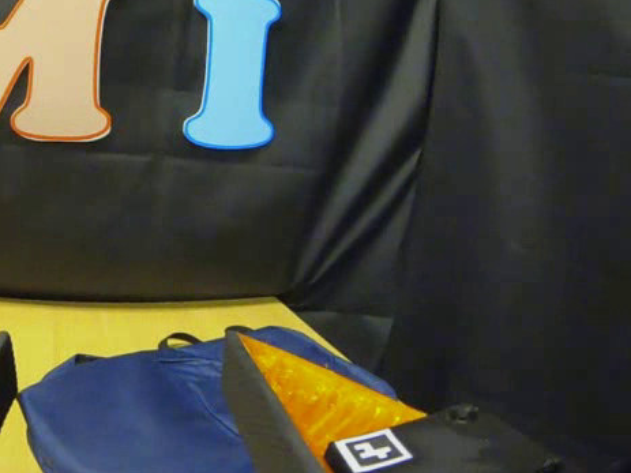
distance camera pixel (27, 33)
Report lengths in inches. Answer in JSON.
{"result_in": 16.0}
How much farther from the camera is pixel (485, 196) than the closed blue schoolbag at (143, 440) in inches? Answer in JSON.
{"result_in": 22.1}
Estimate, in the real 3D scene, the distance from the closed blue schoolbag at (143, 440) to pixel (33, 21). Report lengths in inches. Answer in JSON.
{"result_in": 23.0}
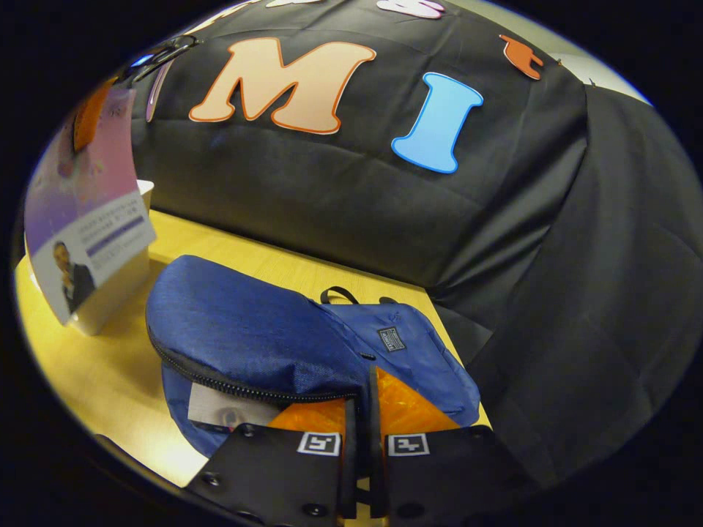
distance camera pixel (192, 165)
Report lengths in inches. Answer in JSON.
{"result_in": 16.2}
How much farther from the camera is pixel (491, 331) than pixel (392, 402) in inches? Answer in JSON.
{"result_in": 22.3}
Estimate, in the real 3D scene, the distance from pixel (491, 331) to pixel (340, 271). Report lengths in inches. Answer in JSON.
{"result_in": 22.6}
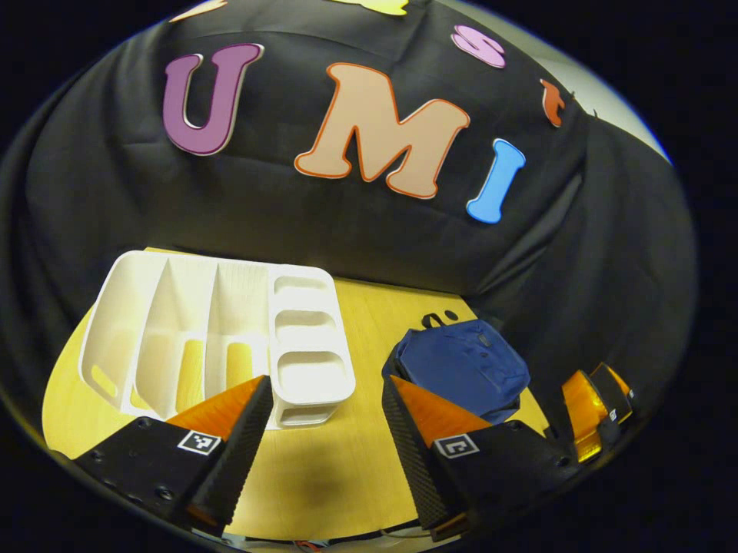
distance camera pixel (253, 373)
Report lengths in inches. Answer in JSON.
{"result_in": 14.6}
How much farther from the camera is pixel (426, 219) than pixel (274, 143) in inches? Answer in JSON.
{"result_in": 8.6}
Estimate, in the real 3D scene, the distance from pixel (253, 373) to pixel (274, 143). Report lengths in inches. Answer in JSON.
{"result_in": 19.5}
